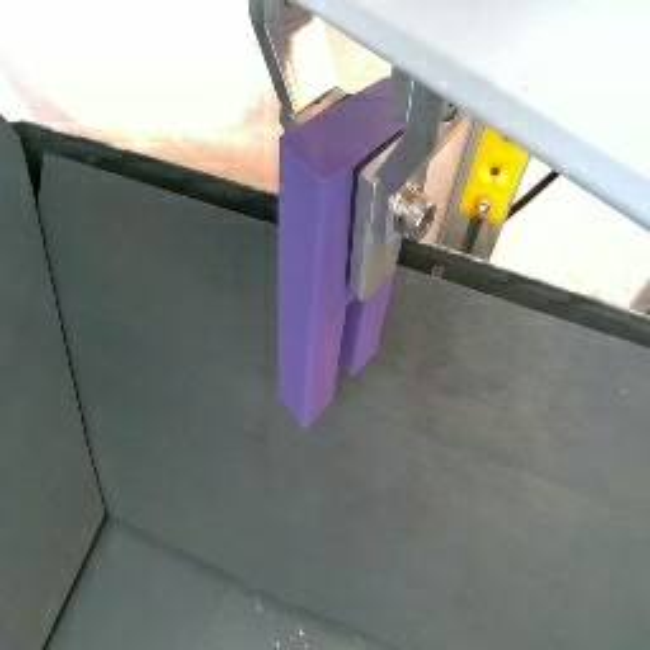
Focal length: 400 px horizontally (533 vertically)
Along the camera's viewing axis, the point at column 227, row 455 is 0.294m out.
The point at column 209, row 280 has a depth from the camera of 0.286m.
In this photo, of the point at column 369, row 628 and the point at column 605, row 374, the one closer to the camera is the point at column 605, row 374.
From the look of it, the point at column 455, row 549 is 0.271m from the camera.
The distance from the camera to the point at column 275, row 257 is 0.277m.
